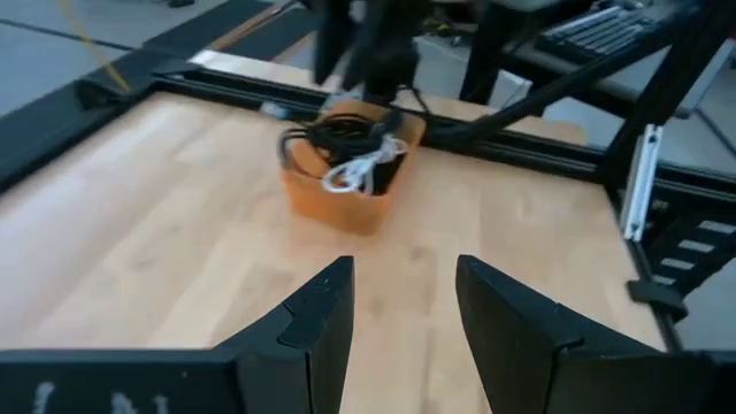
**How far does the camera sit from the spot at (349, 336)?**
Looks like 3.6 inches.

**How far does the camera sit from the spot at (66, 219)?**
Looks like 15.8 inches.

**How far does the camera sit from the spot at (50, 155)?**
Looks like 18.0 inches.

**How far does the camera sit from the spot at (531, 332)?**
Looks like 2.6 inches.

